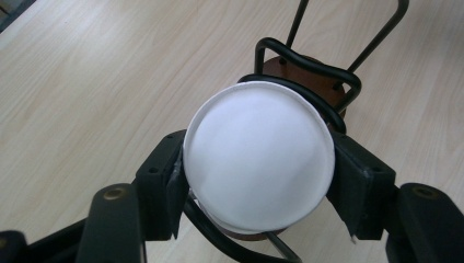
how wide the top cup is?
Probably around 2.0 in.

